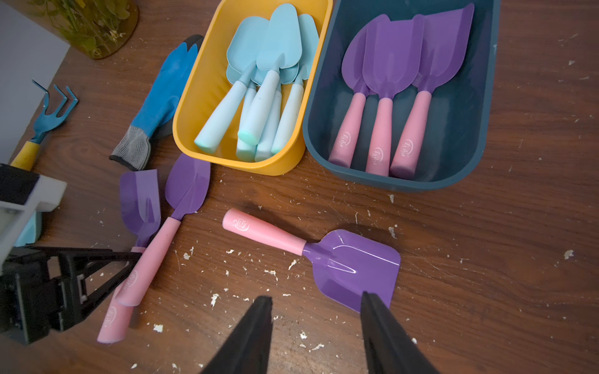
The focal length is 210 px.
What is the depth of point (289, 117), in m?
0.265
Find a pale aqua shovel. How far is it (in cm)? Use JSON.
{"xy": [279, 55], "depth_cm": 29.2}
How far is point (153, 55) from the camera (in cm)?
42.4
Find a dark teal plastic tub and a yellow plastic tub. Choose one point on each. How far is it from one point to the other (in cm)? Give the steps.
Dark teal plastic tub: pixel (460, 104), depth: about 23.7 cm
Yellow plastic tub: pixel (206, 88), depth: about 29.0 cm
Gap in the image plane: about 31.4 cm
Depth gap = 29.0 - 23.7 = 5.3 cm
Straight-line distance = sqrt(gap in the image plane^2 + depth gap^2) = sqrt(31.4^2 + 5.3^2) = 31.8 cm
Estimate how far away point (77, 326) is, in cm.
29.3
